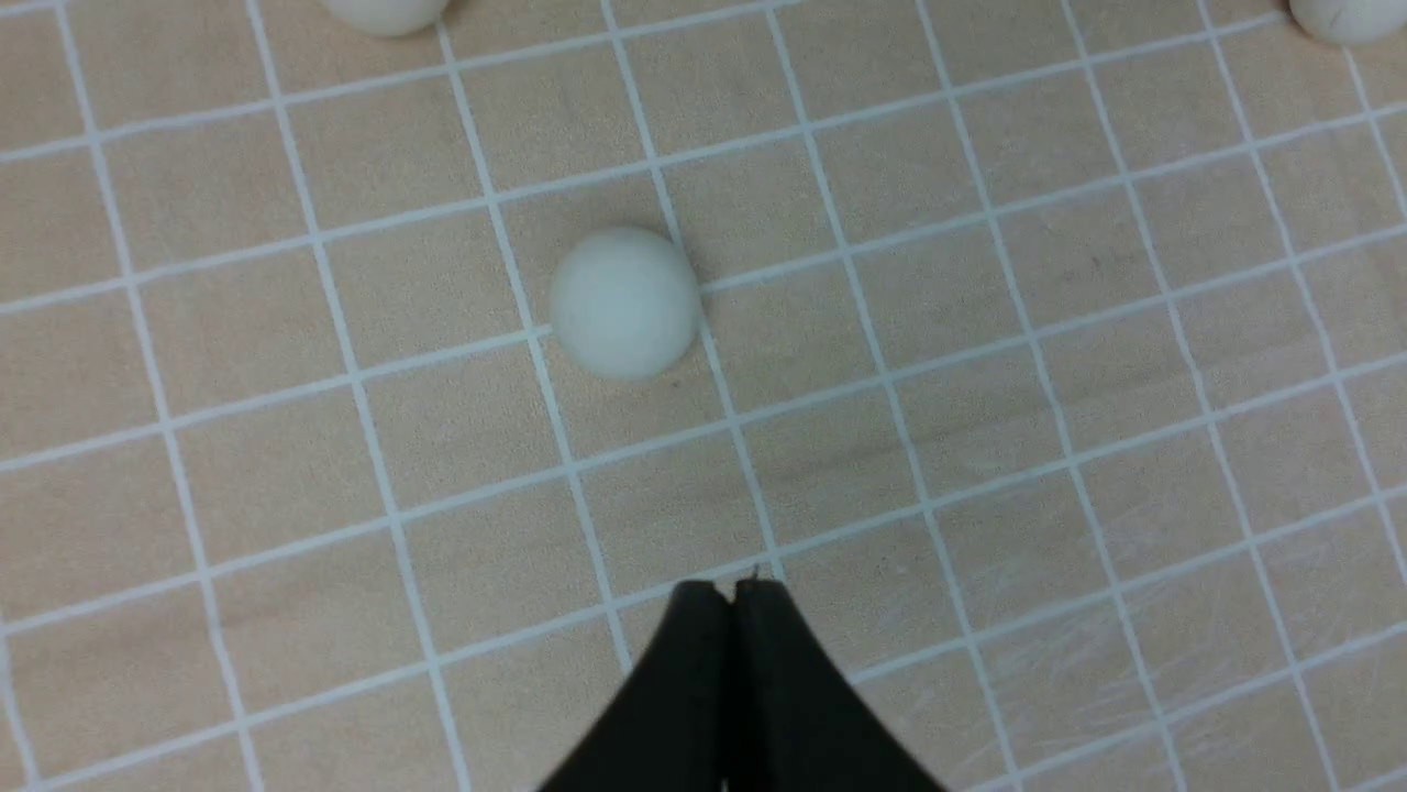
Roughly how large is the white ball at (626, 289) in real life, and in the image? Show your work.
Actual span ~ 3.9 cm
Opposite edges: (626, 228), (626, 380)
Span in the image = 380 - 228 = 152 px
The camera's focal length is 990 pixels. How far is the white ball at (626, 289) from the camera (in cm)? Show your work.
Depth = focal length * actual span / span in the image = 990 * 3.9 / 152 = 25.4 cm
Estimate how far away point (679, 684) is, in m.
0.090
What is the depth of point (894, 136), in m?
0.304
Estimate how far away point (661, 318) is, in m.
0.250
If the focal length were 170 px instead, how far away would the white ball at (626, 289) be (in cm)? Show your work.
Depth = focal length * actual span / span in the image = 170 * 3.9 / 152 = 4.4 cm
